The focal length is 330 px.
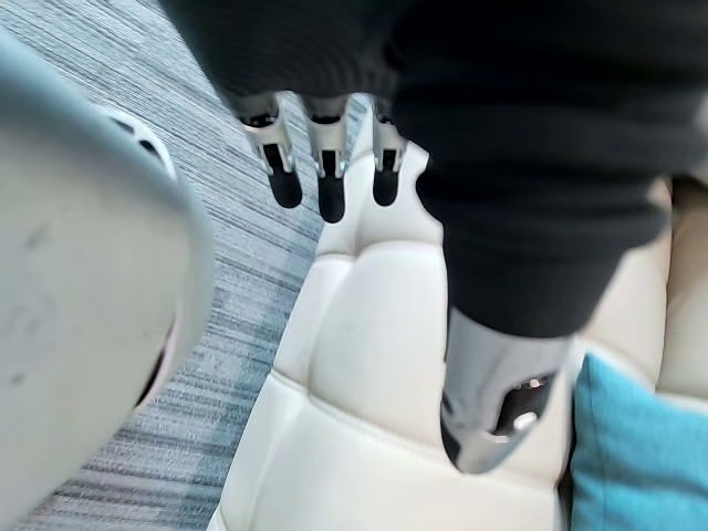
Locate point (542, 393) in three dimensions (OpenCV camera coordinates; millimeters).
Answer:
(38, 25, 70)

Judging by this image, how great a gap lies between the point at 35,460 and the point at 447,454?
0.129 metres

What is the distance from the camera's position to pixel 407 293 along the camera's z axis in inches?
13.42

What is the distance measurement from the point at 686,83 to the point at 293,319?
48.5 cm

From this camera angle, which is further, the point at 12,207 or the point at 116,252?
the point at 116,252

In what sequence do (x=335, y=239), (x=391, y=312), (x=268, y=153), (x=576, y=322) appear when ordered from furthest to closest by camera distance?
(x=335, y=239)
(x=391, y=312)
(x=268, y=153)
(x=576, y=322)

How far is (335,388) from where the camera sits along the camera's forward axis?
0.355 meters

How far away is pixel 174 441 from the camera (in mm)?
506

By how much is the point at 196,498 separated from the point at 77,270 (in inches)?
22.36

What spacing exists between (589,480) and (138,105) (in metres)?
0.789

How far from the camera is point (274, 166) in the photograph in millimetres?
151

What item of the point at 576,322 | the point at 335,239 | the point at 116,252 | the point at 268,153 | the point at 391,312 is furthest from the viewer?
the point at 335,239

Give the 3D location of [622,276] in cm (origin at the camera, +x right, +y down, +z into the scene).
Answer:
(37.6, 0.1, 48.7)

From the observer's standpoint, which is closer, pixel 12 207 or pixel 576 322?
pixel 576 322

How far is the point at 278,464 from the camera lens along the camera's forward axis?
1.235 feet

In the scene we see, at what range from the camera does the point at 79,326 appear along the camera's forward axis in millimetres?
105

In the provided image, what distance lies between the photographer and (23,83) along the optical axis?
0.287ft

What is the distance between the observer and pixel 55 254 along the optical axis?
0.093 meters

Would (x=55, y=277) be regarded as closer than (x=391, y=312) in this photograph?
Yes

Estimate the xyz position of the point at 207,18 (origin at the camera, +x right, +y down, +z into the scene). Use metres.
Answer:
(-0.029, -0.048, 0.062)

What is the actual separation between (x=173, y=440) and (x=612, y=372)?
0.601 meters

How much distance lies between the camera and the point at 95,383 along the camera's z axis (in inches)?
4.61

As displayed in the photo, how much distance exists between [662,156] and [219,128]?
26.25 inches
